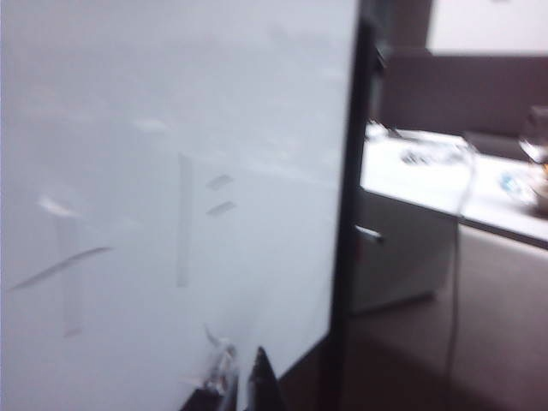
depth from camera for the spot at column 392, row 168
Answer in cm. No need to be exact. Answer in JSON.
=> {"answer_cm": 124}
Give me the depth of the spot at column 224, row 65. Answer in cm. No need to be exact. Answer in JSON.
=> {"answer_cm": 34}
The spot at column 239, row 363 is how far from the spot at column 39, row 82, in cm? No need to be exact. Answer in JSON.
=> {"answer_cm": 37}
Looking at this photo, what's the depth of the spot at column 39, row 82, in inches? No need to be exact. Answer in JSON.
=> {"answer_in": 9}
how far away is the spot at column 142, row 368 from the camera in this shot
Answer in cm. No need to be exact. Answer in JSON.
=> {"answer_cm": 35}
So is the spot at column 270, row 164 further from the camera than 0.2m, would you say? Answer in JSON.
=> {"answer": true}
